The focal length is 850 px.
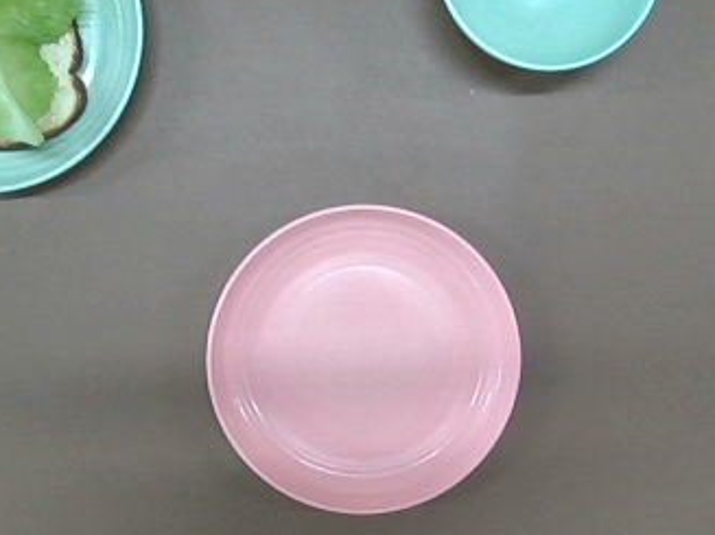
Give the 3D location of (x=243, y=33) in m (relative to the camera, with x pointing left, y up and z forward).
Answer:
(0.072, 0.147, 0.542)

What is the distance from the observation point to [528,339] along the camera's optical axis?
0.56m

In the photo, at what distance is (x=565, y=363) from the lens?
0.56 meters

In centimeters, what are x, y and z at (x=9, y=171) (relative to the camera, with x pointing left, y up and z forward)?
(21.5, 5.9, 52.9)

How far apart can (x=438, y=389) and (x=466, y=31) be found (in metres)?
0.23

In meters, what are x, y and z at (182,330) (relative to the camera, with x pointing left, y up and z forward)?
(0.114, -0.042, 0.554)

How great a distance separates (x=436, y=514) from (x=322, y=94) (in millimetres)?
288

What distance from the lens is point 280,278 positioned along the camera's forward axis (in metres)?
0.55

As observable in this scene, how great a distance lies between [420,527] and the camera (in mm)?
567

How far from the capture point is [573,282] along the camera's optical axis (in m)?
0.56

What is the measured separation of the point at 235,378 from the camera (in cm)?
54.2

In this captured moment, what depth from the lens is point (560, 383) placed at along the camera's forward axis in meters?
0.56

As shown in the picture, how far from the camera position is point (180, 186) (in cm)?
54.7

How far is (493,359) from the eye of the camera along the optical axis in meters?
0.54

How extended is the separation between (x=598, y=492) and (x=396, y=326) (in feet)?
0.59

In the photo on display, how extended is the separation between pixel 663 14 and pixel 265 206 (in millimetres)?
286

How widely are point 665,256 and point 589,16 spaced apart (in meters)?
0.16

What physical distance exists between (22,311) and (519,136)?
34.0cm
